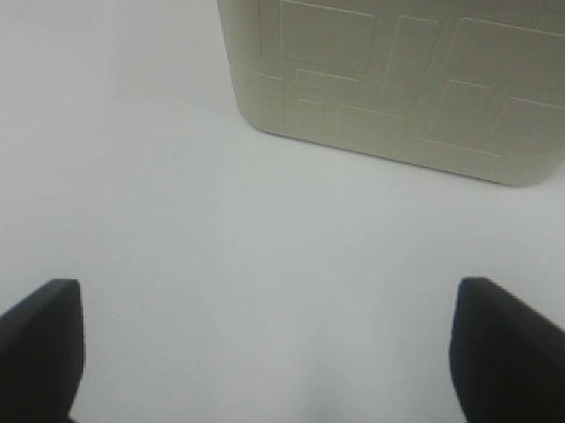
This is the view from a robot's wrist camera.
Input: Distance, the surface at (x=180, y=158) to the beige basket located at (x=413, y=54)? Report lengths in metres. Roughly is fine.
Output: 0.14
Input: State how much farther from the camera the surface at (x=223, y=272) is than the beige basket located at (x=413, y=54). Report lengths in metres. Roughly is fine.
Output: 0.05
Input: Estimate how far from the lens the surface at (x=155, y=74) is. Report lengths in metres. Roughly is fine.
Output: 0.37
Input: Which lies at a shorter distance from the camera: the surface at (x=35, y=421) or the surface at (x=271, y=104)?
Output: surface at (x=35, y=421)
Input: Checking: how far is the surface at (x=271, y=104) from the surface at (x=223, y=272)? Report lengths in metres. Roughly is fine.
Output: 0.09
